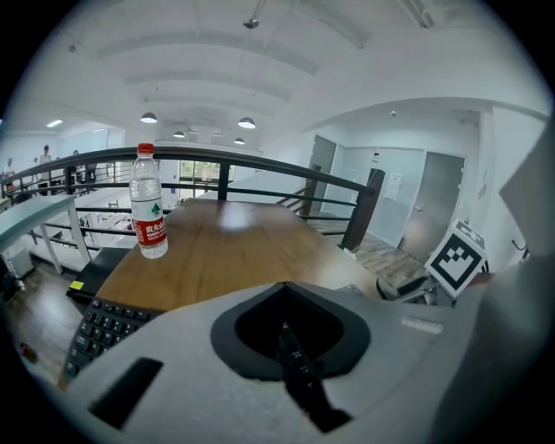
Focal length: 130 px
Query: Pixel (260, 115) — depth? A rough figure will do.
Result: It's about 4.08 m away.
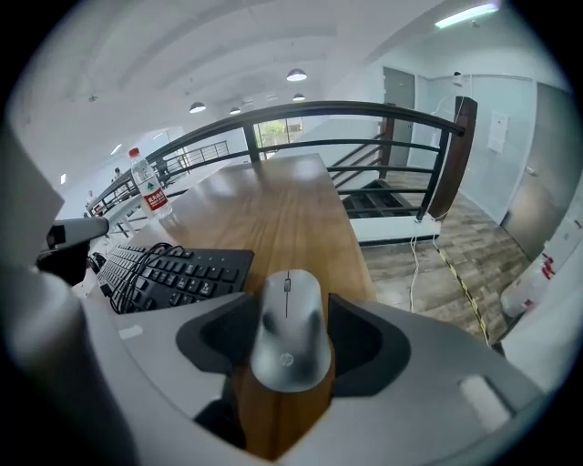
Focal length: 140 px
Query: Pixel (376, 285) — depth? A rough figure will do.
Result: It's about 0.84 m away.
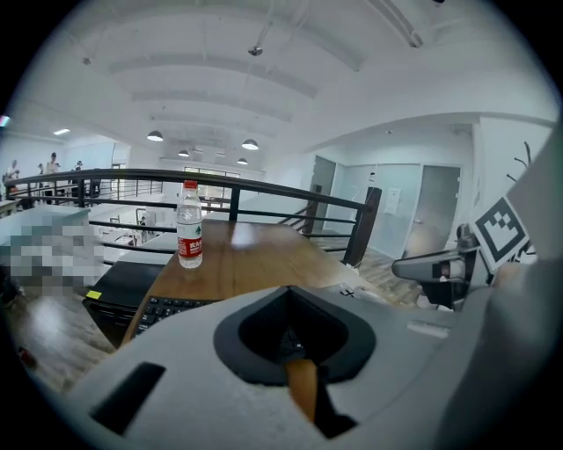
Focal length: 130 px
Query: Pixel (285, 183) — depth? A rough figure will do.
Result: It's about 4.31 m away.
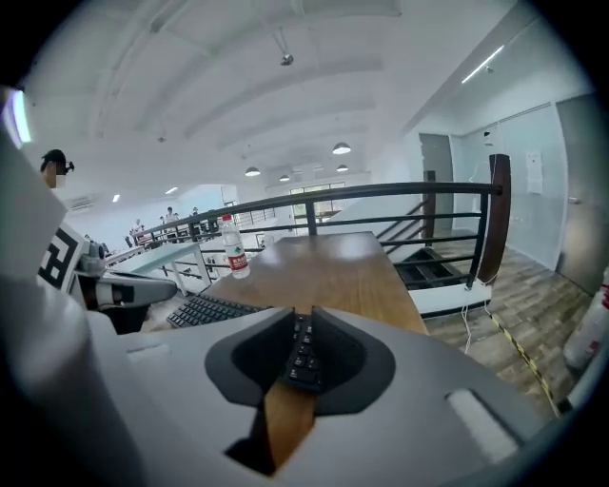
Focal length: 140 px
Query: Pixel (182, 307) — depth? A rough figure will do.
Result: It's about 0.30 m away.
